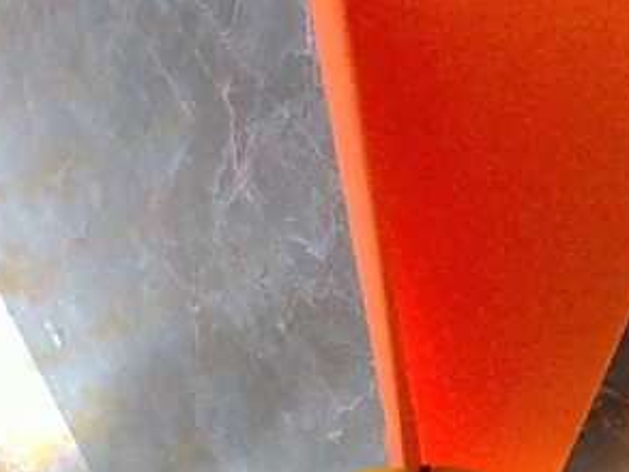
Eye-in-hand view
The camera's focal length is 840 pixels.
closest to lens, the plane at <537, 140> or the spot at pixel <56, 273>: The plane at <537, 140>
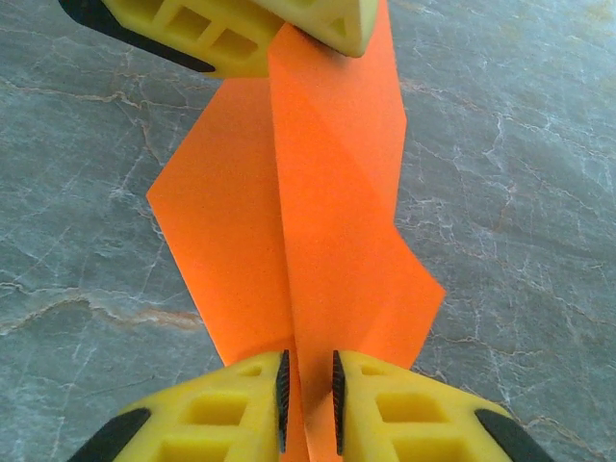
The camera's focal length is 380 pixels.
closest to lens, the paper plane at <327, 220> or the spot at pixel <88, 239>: The paper plane at <327, 220>
